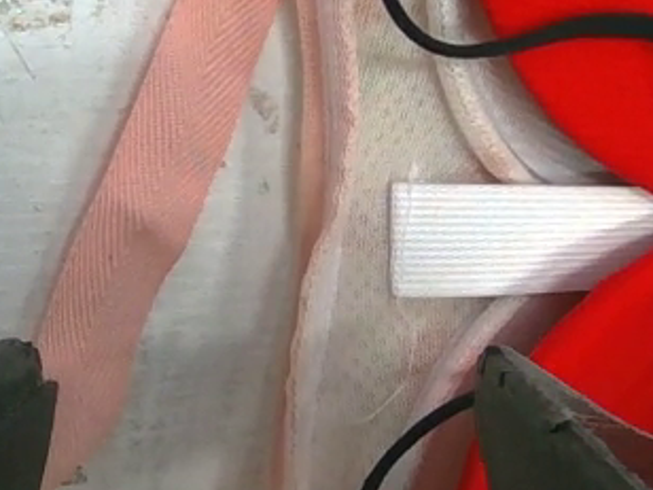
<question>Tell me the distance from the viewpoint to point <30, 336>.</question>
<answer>About 156 mm.</answer>
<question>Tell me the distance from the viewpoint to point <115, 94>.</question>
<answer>About 157 mm.</answer>
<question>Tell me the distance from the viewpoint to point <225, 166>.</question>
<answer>About 171 mm.</answer>
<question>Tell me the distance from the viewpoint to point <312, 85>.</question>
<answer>About 172 mm.</answer>
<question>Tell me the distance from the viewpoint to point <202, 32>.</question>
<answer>About 162 mm.</answer>
